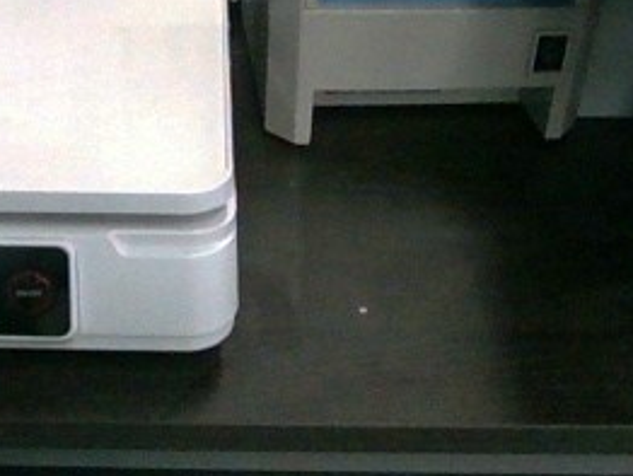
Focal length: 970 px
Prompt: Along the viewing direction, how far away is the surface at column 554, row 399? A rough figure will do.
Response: 42 cm.

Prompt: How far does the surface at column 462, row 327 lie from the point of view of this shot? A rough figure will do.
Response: 44 cm.

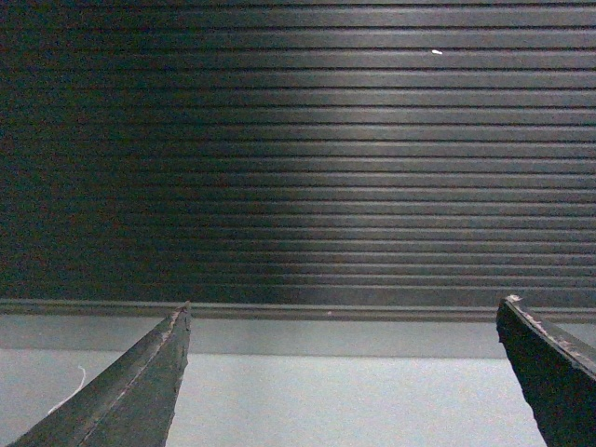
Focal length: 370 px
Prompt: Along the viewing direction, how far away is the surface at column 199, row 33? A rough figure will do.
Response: 46 cm.

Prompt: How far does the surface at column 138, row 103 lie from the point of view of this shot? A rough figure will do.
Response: 50 cm.

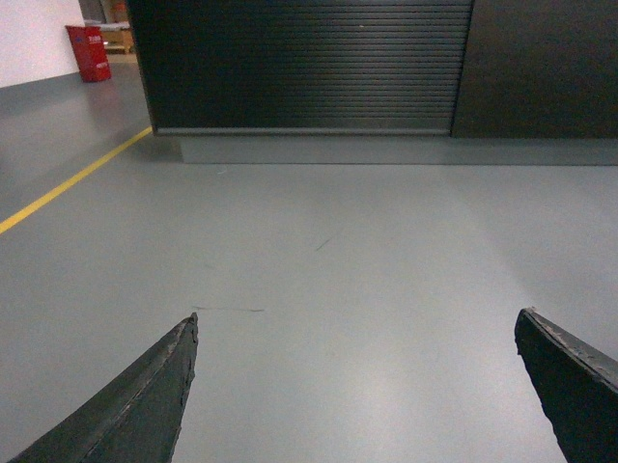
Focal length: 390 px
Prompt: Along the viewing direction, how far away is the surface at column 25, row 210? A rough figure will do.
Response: 147 cm.

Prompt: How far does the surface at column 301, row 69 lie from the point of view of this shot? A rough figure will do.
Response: 156 cm.

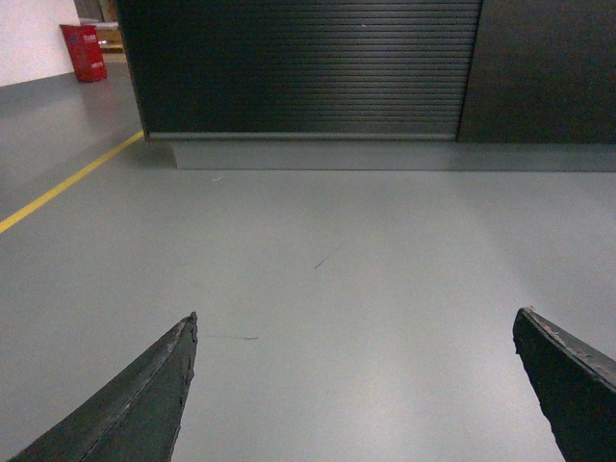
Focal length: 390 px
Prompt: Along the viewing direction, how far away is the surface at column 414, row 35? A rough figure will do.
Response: 141 cm.

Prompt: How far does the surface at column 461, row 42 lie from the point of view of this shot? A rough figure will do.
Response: 141 cm.

